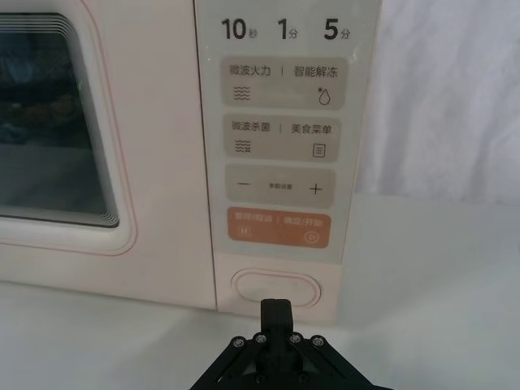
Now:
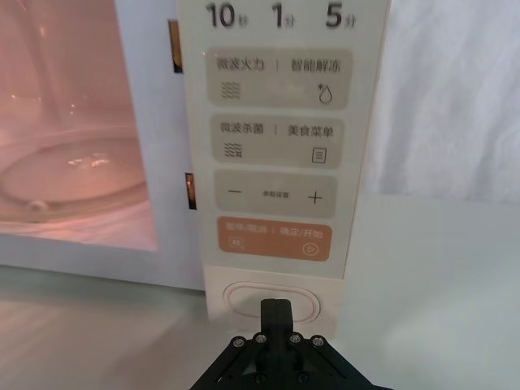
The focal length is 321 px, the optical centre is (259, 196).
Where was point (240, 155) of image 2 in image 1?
[248, 151]
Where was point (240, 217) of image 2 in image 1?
[248, 207]
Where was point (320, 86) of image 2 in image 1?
[320, 89]
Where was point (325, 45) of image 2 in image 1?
[324, 54]
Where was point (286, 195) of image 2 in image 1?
[289, 187]
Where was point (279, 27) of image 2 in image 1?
[283, 39]
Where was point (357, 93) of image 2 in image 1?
[351, 95]
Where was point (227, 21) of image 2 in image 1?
[239, 34]
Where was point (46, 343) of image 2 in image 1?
[67, 327]
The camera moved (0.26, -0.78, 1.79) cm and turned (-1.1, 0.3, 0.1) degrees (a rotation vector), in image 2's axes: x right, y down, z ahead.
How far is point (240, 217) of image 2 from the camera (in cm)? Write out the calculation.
In image 1: (248, 207)
Lens distortion: small
With the camera's turn undone = (248, 207) rotated by (1.1, -0.3, -0.1) degrees = (246, 201)
Disparity in y = 201 - 217 = -16 px
Pixels from centre = 201 - 196 = 5 px
Depth = (focal length · move down - pixels from centre · move ahead) / disparity = (321 · (-0.78) - 5 · 1.79) / (-16) = (-250.38 - 8.95) / (-16) = -259.33 / (-16) = 16.2 cm
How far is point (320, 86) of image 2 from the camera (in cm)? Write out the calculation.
In image 1: (320, 89)
Lens distortion: small
With the camera's turn undone = (320, 89) rotated by (1.1, -0.3, -0.1) degrees = (318, 82)
Disparity in y = 82 - 86 = -4 px, too small to triangulate
Depth by eye ≈ 12.6 cm
